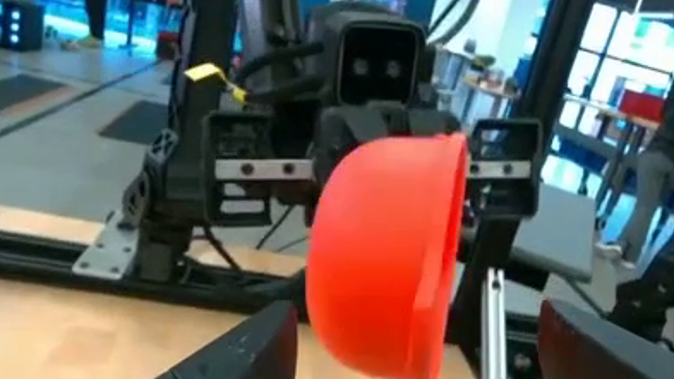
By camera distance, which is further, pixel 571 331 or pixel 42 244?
pixel 42 244

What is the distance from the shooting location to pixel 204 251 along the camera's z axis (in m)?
0.723

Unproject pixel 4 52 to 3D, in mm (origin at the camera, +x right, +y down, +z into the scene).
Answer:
(-3029, -1242, 5311)

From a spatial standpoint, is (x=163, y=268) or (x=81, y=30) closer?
(x=163, y=268)

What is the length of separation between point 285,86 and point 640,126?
433.6cm

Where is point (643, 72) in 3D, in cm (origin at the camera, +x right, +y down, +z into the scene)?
(270.1, -102.5, 482.2)

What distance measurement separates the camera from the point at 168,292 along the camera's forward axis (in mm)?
600

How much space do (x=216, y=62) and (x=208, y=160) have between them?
0.293 m

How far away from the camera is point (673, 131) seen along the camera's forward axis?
3.600 meters

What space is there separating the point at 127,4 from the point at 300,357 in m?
5.443

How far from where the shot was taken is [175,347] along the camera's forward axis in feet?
1.739

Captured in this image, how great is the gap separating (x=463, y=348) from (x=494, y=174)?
1.289 feet

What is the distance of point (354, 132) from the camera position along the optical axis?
0.262m

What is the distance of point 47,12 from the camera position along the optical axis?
5246 millimetres

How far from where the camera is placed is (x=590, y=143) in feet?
14.636

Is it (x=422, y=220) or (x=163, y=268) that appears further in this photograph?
(x=163, y=268)

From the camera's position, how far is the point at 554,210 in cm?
109.5

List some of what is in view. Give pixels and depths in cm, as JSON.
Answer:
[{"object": "red cup", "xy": [386, 258], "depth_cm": 11.5}]
